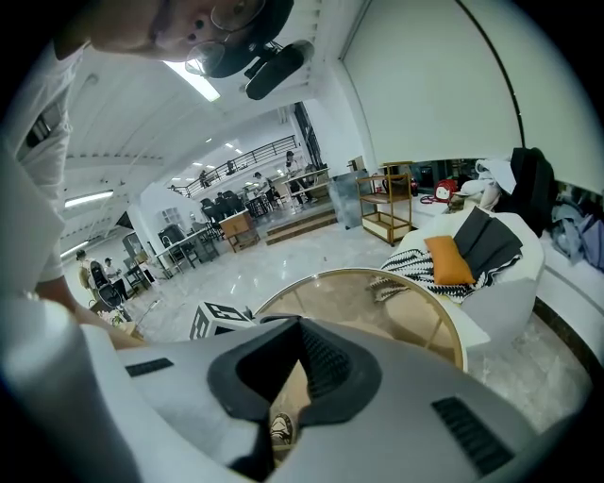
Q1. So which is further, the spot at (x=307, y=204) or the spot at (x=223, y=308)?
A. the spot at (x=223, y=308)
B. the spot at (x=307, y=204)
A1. B. the spot at (x=307, y=204)

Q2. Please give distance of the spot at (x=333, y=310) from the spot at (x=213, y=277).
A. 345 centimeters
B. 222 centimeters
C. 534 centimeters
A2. B. 222 centimeters

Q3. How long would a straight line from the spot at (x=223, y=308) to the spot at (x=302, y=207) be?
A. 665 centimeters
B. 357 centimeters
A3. B. 357 centimeters

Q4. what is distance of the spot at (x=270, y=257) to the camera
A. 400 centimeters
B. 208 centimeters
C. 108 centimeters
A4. B. 208 centimeters

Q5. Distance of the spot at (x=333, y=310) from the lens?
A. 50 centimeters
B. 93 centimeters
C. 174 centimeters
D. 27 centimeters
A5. A. 50 centimeters

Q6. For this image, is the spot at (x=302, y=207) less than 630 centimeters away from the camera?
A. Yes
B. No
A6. A. Yes

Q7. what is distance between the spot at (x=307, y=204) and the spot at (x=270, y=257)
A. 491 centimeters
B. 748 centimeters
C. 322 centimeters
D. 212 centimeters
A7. D. 212 centimeters

